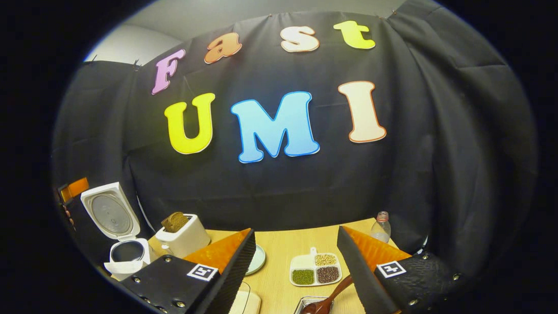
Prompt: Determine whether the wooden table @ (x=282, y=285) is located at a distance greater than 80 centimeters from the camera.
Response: No.

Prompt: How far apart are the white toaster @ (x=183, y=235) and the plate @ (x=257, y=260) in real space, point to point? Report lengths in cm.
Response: 32.5

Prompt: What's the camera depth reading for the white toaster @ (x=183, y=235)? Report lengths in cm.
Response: 52.4

